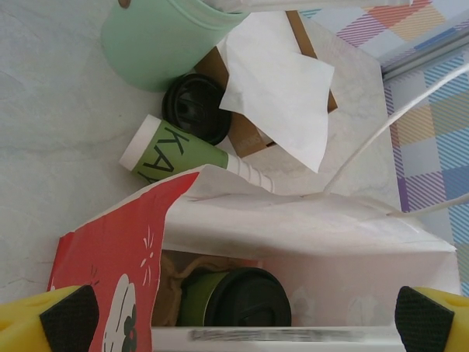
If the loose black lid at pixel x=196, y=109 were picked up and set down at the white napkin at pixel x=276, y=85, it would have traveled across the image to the right.
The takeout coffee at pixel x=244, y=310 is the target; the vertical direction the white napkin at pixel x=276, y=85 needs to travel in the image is down.
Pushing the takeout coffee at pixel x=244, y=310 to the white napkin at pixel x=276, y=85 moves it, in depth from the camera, farther
